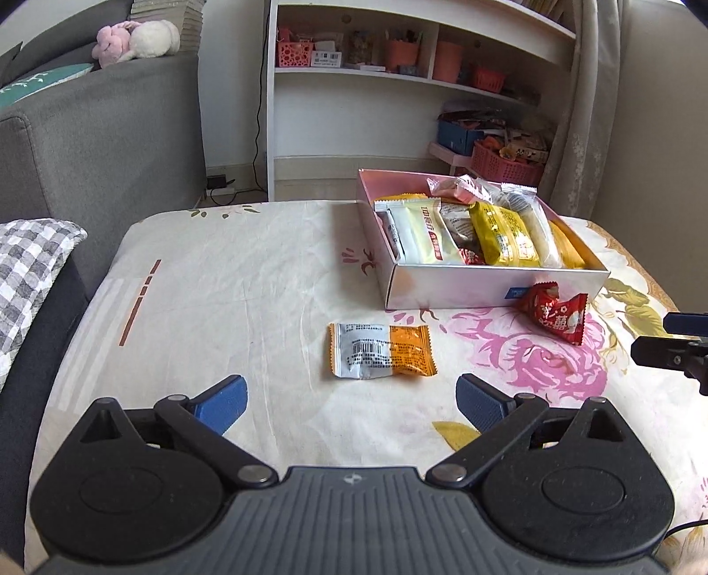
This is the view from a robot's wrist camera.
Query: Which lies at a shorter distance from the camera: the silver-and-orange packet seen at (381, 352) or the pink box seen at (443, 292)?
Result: The silver-and-orange packet.
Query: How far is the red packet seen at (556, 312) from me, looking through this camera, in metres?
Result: 0.244 metres.
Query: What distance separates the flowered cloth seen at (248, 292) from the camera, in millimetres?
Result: 270 millimetres.
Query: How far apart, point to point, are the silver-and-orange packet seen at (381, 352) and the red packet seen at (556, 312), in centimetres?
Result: 15.9 centimetres.
